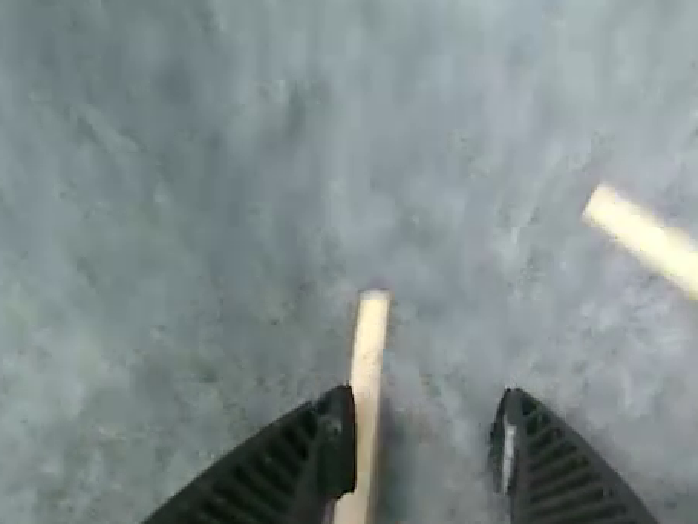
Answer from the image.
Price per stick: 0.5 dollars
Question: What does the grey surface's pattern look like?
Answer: It is mottled, with uneven lighter and darker grey patches.

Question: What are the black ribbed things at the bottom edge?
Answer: They look like the fingers of the robot's or hand-held gripper.

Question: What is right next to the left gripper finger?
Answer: A pale, thin wooden-looking stick is right next to it.

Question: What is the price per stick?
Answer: 0.5 dollars

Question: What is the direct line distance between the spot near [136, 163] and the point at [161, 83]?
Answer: 1.7 centimetres

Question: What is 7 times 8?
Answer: 56

